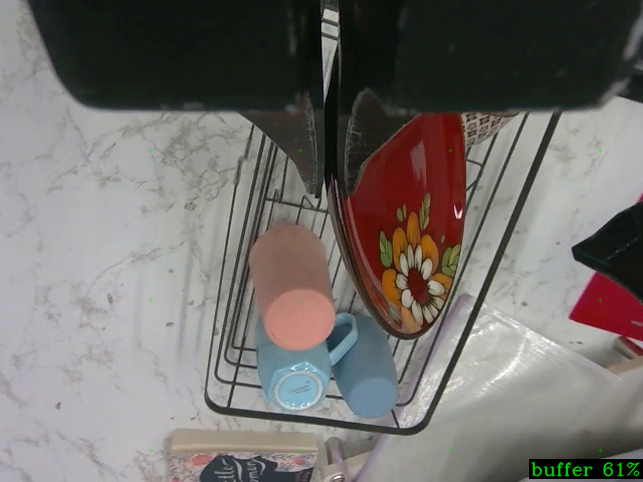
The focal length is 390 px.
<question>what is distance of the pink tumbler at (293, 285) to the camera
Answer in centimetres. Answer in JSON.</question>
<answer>{"estimate_cm": 32.2}</answer>
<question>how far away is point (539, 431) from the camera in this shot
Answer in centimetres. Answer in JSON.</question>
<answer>{"estimate_cm": 53.6}</answer>
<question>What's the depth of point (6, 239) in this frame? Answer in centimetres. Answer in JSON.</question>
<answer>{"estimate_cm": 42.2}</answer>
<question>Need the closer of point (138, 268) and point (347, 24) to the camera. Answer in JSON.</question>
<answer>{"estimate": "point (347, 24)"}</answer>
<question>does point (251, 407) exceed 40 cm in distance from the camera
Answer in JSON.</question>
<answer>{"estimate": true}</answer>
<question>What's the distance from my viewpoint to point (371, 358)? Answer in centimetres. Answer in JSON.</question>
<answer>{"estimate_cm": 41.2}</answer>
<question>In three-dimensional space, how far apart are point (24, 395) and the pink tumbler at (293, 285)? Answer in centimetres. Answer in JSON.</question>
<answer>{"estimate_cm": 42.0}</answer>
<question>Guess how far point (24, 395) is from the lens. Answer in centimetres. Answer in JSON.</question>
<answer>{"estimate_cm": 48.9}</answer>
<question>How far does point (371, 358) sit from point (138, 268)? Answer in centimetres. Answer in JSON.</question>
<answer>{"estimate_cm": 28.3}</answer>
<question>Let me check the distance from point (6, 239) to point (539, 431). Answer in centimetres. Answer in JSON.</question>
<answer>{"estimate_cm": 70.5}</answer>
